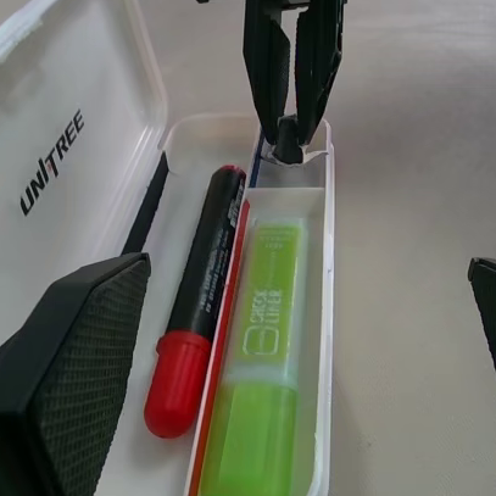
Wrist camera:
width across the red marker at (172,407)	14 millimetres
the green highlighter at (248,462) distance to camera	131 millimetres
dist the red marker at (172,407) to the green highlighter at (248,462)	26 millimetres
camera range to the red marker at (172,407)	138 millimetres
